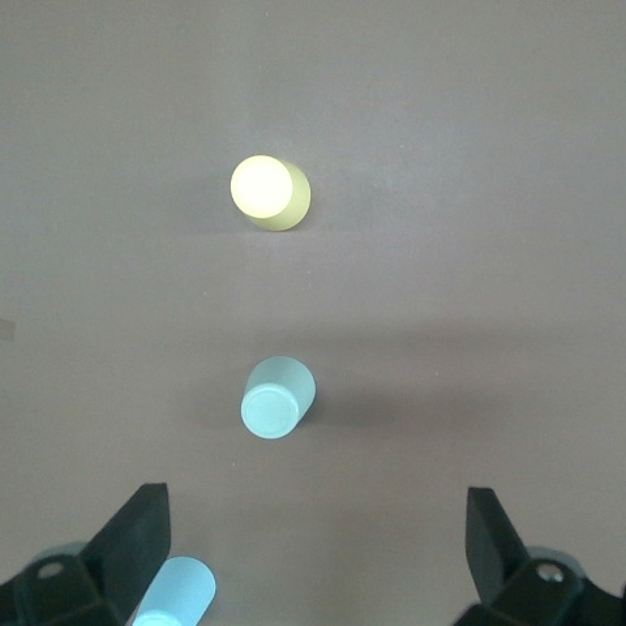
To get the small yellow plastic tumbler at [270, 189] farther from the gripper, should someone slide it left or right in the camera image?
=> left
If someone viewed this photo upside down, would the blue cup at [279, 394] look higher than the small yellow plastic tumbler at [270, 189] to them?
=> yes
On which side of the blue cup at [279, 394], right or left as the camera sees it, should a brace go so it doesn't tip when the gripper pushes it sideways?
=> left
